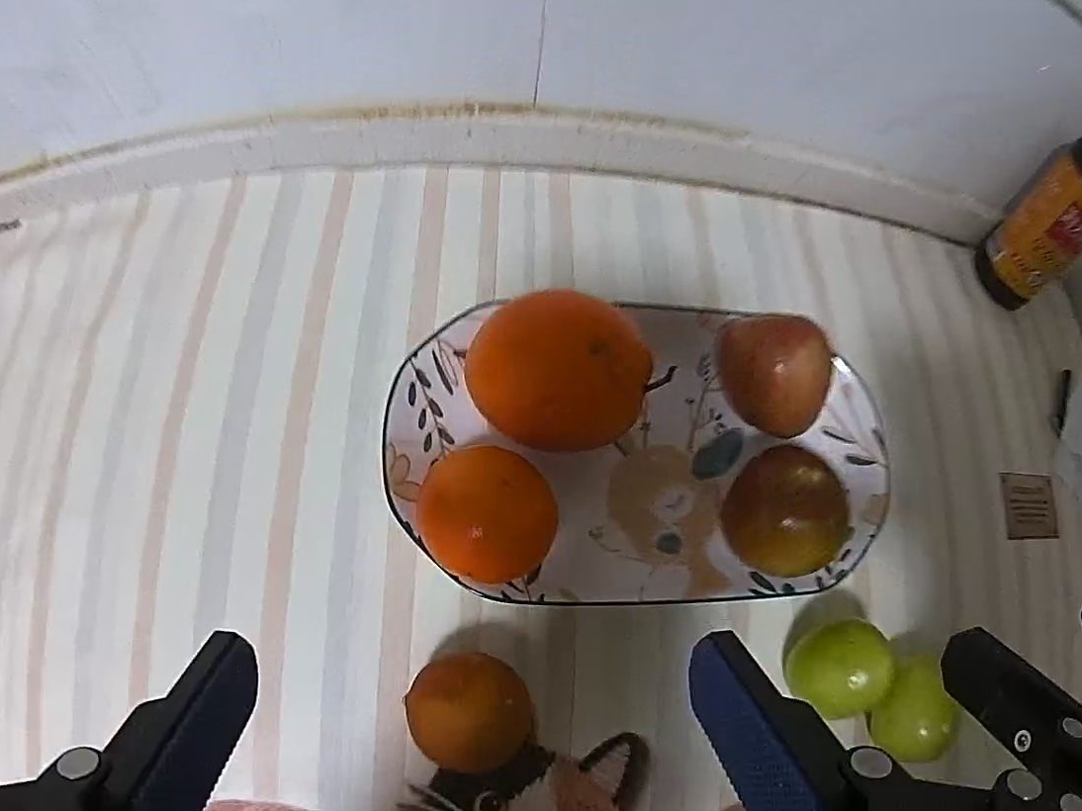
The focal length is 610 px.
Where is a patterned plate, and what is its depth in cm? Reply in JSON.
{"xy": [639, 503], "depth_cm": 29.8}
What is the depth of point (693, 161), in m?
0.35
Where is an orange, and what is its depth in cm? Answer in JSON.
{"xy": [556, 365], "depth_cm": 24.3}
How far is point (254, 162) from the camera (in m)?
0.36
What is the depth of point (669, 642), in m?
0.28
